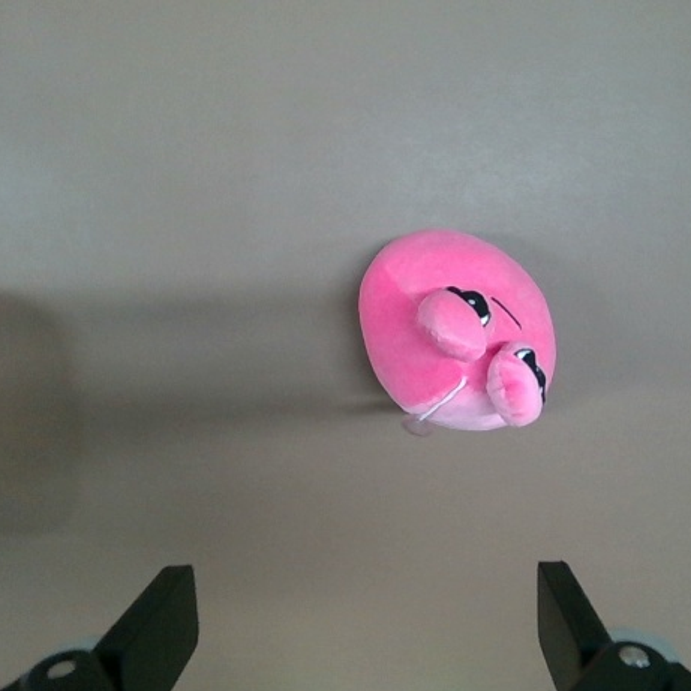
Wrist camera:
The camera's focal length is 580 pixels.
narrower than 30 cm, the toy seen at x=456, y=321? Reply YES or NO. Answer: YES
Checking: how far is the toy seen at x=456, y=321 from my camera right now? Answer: around 37.2 cm
